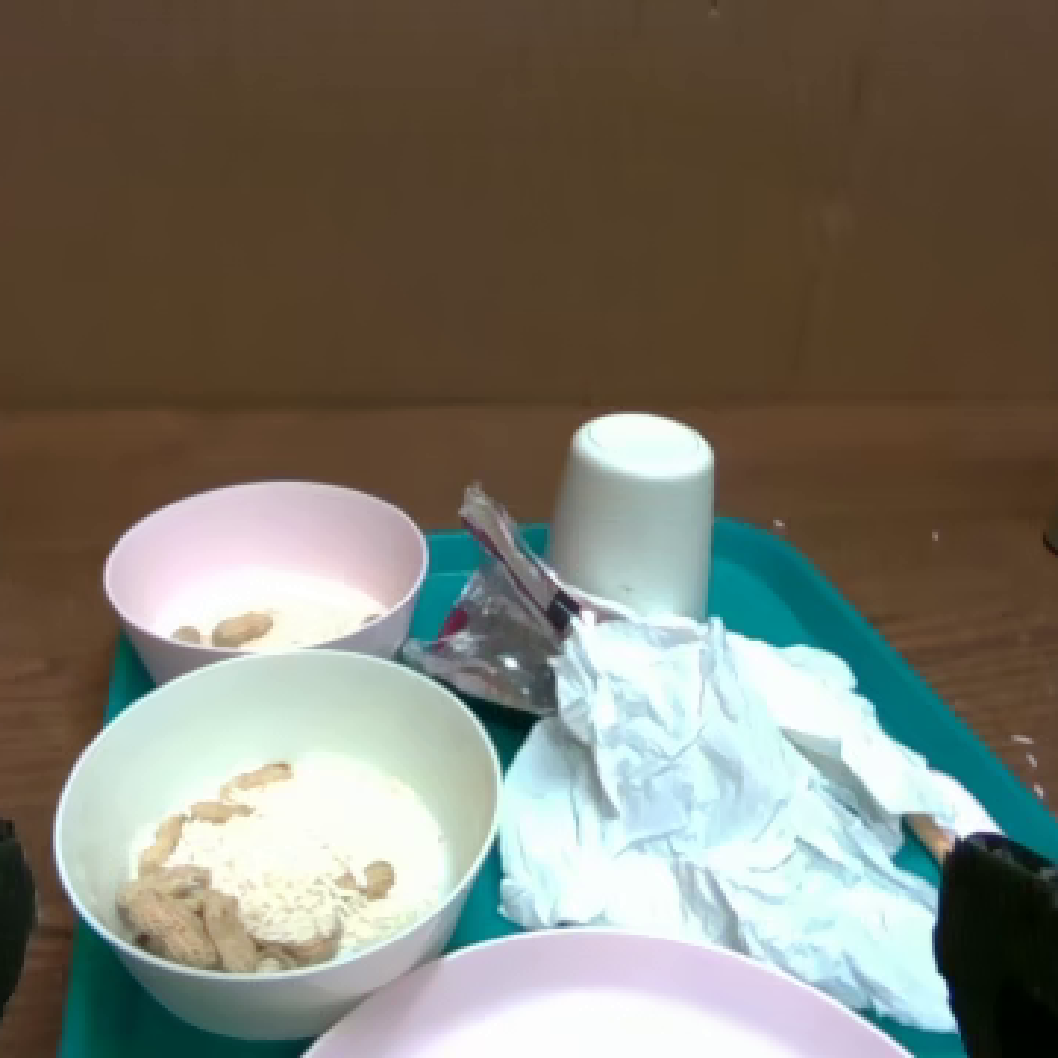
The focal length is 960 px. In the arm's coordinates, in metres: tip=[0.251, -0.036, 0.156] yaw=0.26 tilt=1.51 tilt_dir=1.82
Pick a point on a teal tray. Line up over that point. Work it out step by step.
Teal tray: at (783, 603)
Where the gripper would land: below the picture
Offset right in the picture ≈ 0.144 m
Offset up in the picture ≈ 0.293 m
Picture right, in the arm's axes = (cos(yaw), sin(yaw)) = (cos(0.26), sin(0.26)) = (0.966, 0.257)
Picture up, in the arm's axes = (-sin(yaw), cos(yaw)) = (-0.257, 0.966)
Move = offset right × picture right + offset up × picture up = 0.144 × (0.966, 0.257) + 0.293 × (-0.257, 0.966) = (0.064, 0.320) m
Goal = tip + move = (0.251, -0.036) + (0.064, 0.320) = (0.315, 0.284) m
Distance to move = √(0.064² + 0.320²) = 0.326 m
Lined up to begin with (within 0.02 m)? 0.326 ≥ 0.02, so no
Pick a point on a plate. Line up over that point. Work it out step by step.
Plate: at (574, 994)
Where the gripper would land: below the picture
Offset right in the picture ≈ 0.033 m
Offset up in the picture ≈ 0.090 m
Picture right, in the arm's axes = (cos(yaw), sin(yaw)) = (cos(0.26), sin(0.26)) = (0.966, 0.257)
Picture up, in the arm's axes = (-sin(yaw), cos(yaw)) = (-0.257, 0.966)
Move = offset right × picture right + offset up × picture up = 0.033 × (0.966, 0.257) + 0.090 × (-0.257, 0.966) = (0.009, 0.095) m
Goal = tip + move = (0.251, -0.036) + (0.009, 0.095) = (0.260, 0.059) m
Distance to move = √(0.009² + 0.095²) = 0.095 m
Lined up to begin with (within 0.02 m)? 0.095 ≥ 0.02, so no
